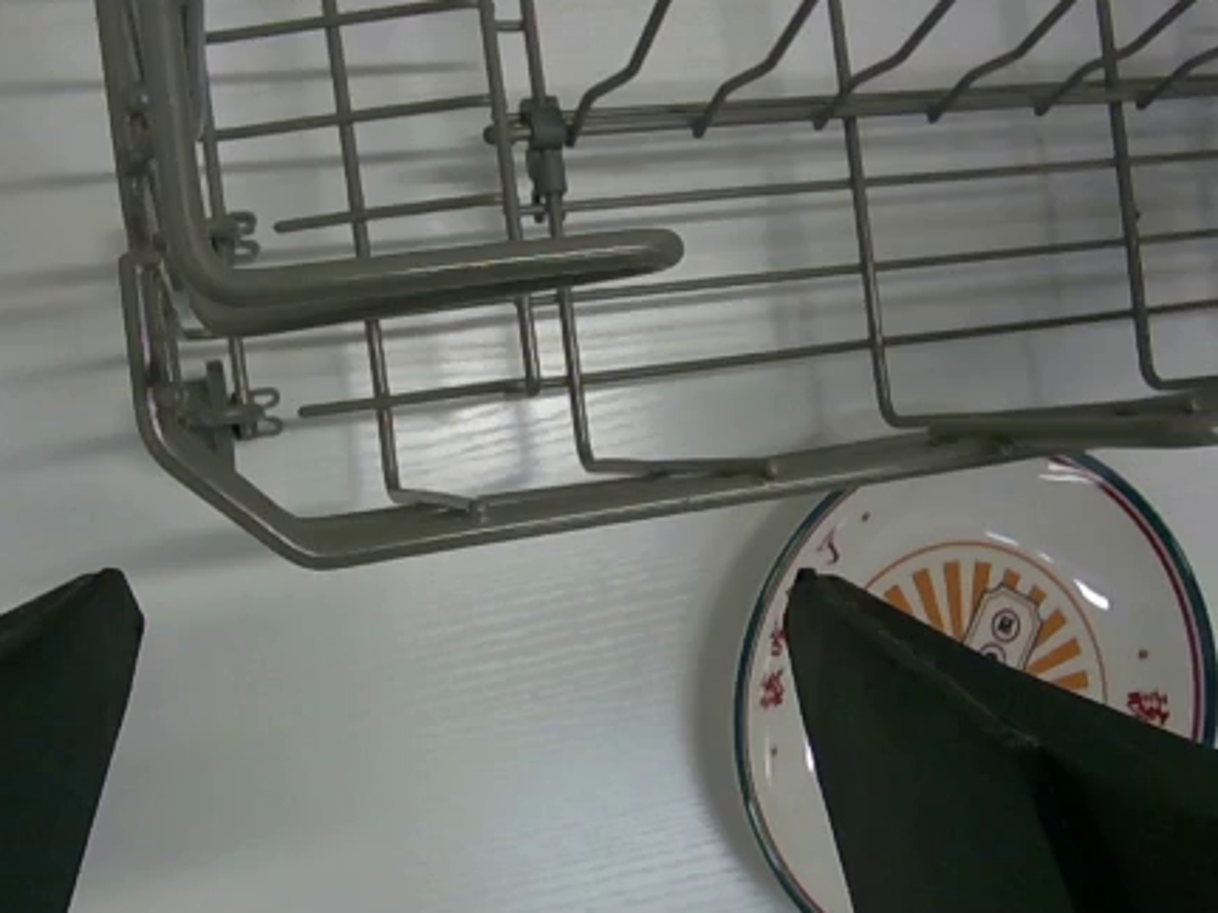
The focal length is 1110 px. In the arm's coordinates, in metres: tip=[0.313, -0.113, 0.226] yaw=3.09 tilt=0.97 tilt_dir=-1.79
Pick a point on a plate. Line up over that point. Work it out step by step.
Plate: at (1038, 561)
Spot straight below the gripper: (385, 578)
Gap right in the image ~ 0.273 m
Gap up in the image ~ -0.004 m
Image right, in the arm's axes = (cos(yaw), sin(yaw)) = (cos(3.09), sin(3.09)) = (-0.999, 0.052)
Image up, in the arm's axes = (-sin(yaw), cos(yaw)) = (-0.052, -0.999)
Move = gap right * image right + gap up * image up = 0.273 * (-0.999, 0.052) + (-0.004) * (-0.052, -0.999) = (-0.273, 0.018) m
New position = tip + move = (0.313, -0.113) + (-0.273, 0.018) = (0.040, -0.095) m
Distance to move = sqrt((-0.273)**2 + 0.018**2) = 0.274 m
Lined up before the move (within 0.02 m)? 0.274 >= 0.02, so no
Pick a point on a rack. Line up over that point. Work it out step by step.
Rack: at (207, 298)
Spot straight below the gripper: (385, 578)
Gap right in the image ~ -0.032 m
Gap up in the image ~ 0.038 m
Image right, in the arm's axes = (cos(yaw), sin(yaw)) = (cos(3.09), sin(3.09)) = (-0.999, 0.052)
Image up, in the arm's axes = (-sin(yaw), cos(yaw)) = (-0.052, -0.999)
Move = gap right * image right + gap up * image up = -0.032 * (-0.999, 0.052) + 0.038 * (-0.052, -0.999) = (0.030, -0.040) m
New position = tip + move = (0.313, -0.113) + (0.030, -0.040) = (0.343, -0.153) m
Distance to move = sqrt(0.030**2 + (-0.040)**2) = 0.050 m
Lined up before the move (within 0.02 m)? 0.050 >= 0.02, so no
